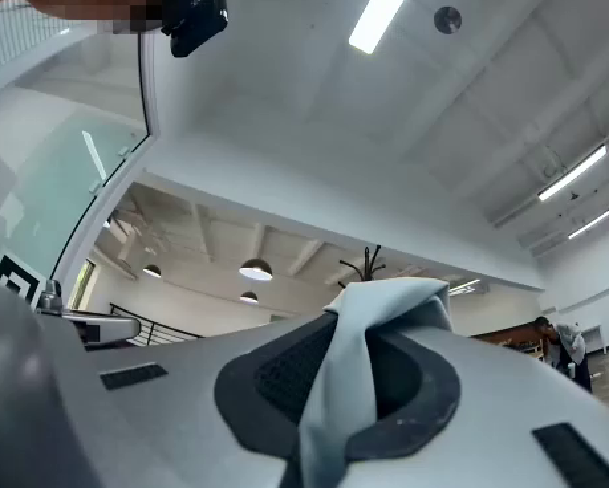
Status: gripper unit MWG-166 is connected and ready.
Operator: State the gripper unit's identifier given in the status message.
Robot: The gripper unit's identifier is MWG-166.
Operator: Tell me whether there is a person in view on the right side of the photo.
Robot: Yes, a person is visible on the right side.
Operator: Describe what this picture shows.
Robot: A tilted wide-angle view of a bright white indoor space shows a light-coloured cloth draped over a grey surface with a dark recessed part, with ceiling lights above, a glass panel on the left and a person in the background on the right.
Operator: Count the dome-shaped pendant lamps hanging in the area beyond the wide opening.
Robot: There are three dome-shaped pendant lamps.
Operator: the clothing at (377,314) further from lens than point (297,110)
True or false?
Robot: False.
